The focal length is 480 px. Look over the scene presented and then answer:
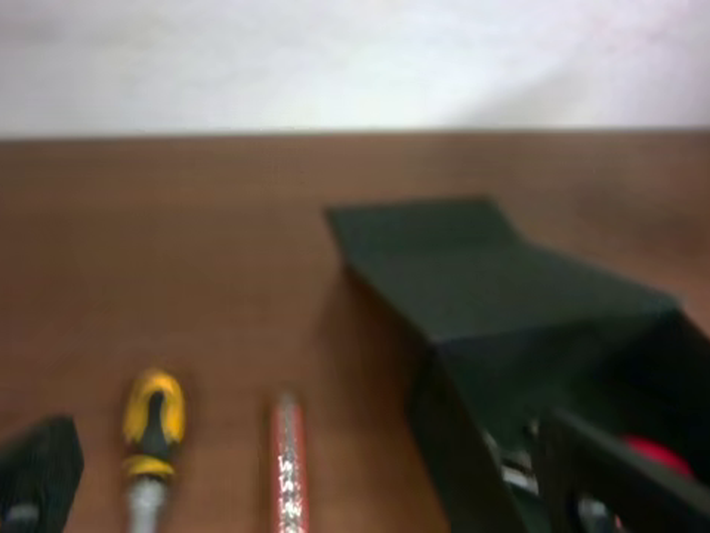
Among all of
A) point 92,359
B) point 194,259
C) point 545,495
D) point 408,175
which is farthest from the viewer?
point 408,175

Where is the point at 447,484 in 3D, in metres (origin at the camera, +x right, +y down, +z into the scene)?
(0.056, 0.135, 0.302)

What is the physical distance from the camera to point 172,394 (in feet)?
1.016

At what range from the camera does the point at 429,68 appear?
62.1 cm

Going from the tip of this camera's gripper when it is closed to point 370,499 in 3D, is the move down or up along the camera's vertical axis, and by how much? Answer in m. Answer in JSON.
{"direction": "down", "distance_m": 0.116}

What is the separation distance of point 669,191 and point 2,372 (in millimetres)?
757

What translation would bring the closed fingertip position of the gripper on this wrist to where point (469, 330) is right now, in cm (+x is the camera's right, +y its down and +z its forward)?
(8.3, 0.8, 22.4)

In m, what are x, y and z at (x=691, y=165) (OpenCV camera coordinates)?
(0.471, -0.143, 0.718)

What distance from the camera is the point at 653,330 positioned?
37.7cm

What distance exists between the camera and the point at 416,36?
588 mm

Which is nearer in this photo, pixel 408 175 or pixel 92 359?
pixel 92 359

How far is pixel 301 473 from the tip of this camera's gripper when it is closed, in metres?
0.231

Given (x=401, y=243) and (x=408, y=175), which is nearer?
(x=401, y=243)

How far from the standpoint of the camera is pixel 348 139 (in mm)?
638

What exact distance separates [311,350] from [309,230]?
149 millimetres

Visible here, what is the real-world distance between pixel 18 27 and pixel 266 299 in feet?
1.286

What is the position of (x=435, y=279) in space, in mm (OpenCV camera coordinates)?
(68, 11, 419)

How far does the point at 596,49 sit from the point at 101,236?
65.9 centimetres

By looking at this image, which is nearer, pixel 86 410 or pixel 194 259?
pixel 86 410

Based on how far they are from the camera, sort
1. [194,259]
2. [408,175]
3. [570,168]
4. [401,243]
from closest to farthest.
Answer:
[194,259], [401,243], [408,175], [570,168]

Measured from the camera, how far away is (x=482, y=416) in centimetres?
36.5

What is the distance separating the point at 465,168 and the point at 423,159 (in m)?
0.053

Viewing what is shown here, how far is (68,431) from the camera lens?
87 millimetres

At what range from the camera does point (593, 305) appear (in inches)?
13.95

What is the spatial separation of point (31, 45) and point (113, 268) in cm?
27.7

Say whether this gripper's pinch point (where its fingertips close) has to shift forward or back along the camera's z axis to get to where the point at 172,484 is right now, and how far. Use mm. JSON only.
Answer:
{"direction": "forward", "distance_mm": 199}

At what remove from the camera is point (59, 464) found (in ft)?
0.272
